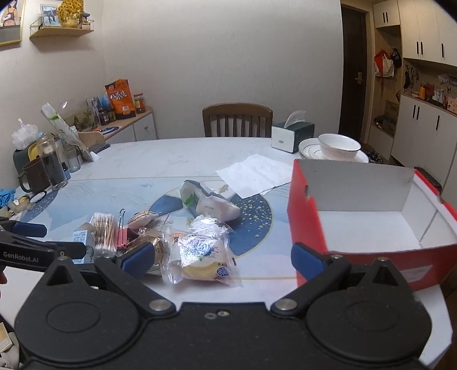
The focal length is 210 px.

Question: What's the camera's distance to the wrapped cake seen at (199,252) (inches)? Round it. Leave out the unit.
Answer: 10

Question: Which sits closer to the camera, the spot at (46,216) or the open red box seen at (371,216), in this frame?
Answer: open red box seen at (371,216)

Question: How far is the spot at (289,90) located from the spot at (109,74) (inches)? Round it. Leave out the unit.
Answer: 49

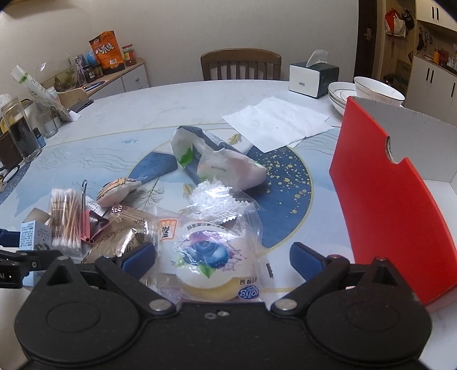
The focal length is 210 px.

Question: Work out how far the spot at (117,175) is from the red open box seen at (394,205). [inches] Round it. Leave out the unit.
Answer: 13

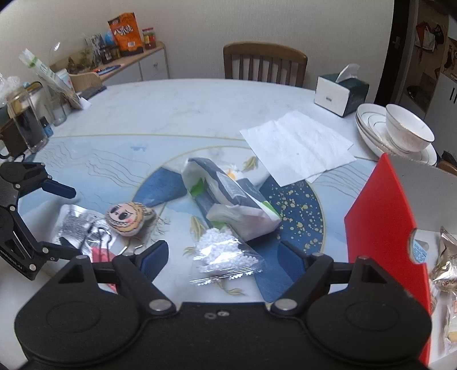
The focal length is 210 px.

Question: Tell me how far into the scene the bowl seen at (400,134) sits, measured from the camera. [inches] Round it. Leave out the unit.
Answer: 10

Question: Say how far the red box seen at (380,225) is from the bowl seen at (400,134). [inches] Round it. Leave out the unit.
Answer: 9

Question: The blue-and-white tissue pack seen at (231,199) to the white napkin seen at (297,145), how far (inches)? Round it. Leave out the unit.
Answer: 8

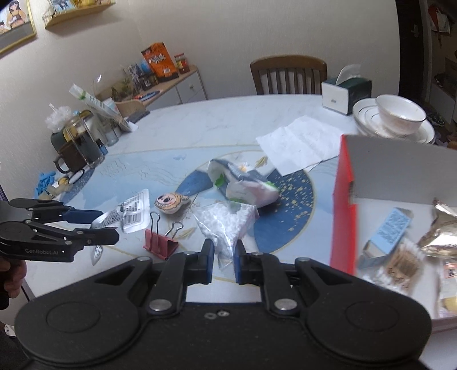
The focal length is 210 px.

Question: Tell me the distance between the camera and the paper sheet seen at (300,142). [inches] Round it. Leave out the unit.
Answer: 16

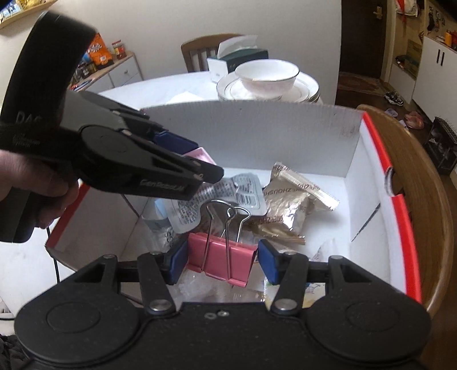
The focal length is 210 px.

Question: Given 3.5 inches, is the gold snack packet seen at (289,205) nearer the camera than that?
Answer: no

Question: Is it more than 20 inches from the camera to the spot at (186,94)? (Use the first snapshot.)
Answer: yes

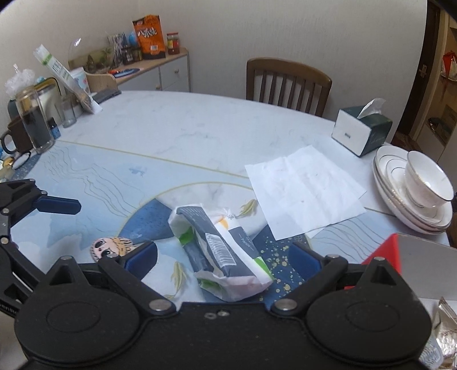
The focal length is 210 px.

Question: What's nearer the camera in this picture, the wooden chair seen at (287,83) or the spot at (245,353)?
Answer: spot at (245,353)

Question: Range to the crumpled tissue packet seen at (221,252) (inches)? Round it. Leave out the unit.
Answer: 7

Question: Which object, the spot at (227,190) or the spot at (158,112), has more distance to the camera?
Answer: spot at (158,112)

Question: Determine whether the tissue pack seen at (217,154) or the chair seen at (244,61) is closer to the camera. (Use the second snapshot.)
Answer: tissue pack

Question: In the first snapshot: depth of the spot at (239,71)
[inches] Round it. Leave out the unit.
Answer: 46

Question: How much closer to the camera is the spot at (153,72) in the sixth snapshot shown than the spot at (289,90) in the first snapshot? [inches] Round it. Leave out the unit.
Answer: 15

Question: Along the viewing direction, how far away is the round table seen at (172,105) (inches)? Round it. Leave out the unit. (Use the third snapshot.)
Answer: 18

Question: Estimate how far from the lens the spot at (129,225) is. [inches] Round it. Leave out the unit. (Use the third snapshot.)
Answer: 8

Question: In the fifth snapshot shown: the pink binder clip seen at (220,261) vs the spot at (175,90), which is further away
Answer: spot at (175,90)

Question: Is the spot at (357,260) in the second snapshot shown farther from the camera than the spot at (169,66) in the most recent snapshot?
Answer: no

